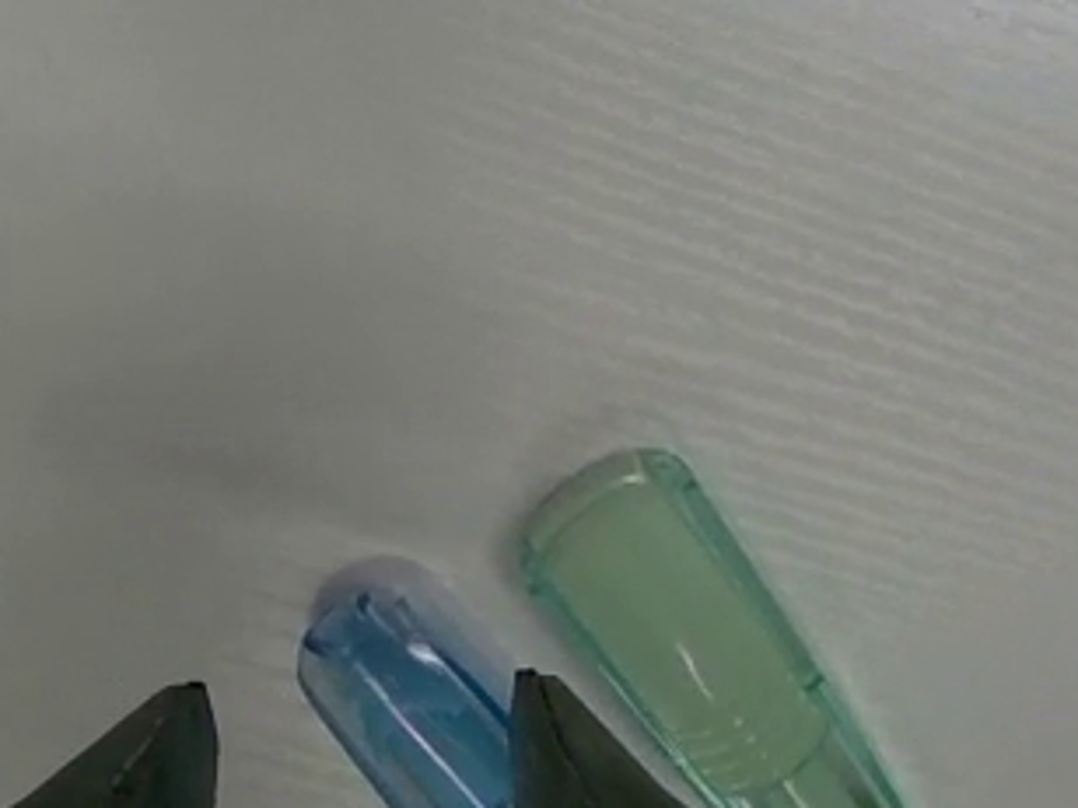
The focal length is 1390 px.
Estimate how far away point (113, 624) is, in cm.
20.4
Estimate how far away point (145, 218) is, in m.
0.187
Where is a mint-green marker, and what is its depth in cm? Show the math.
Location: (631, 561)
Edges: (668, 755), (814, 658)
Size in the image = sqrt((814 - 668)^2 + (755 - 658)^2) = 175 px
Real size ≈ 2.5 cm
Distance = focal length * real size / size in the image = 1390 * 2.5 / 175 = 19.9 cm
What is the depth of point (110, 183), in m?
0.186
